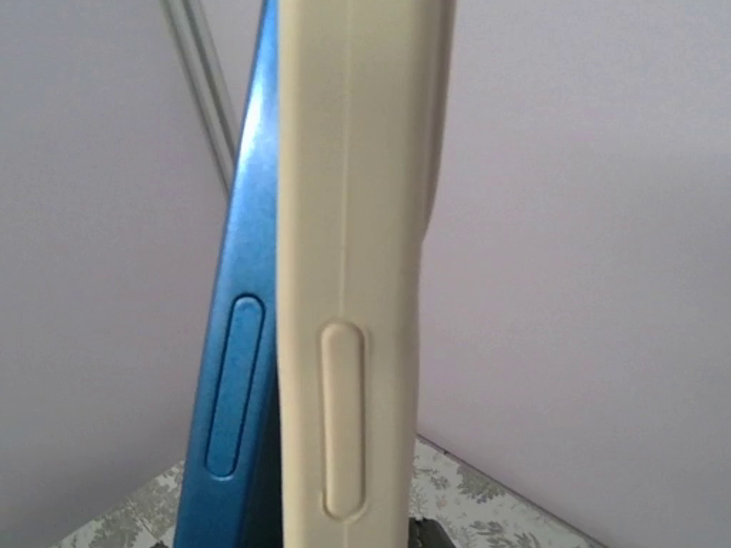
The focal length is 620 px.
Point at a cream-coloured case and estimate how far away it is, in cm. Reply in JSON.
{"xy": [364, 42], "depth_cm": 4.4}
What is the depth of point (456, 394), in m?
0.609
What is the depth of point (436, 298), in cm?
55.3
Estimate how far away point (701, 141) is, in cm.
31.5
